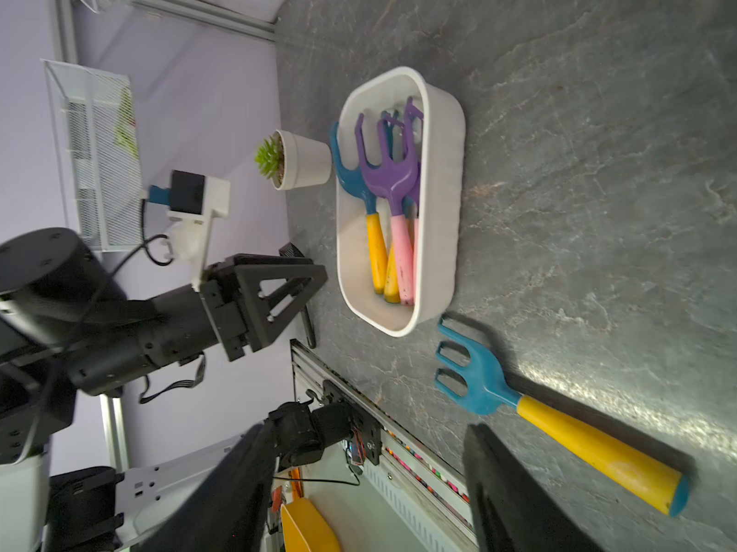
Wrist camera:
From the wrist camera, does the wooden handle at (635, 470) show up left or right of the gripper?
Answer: right
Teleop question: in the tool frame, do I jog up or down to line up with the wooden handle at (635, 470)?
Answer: down
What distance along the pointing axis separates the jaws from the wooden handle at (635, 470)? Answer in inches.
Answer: 2.5 in
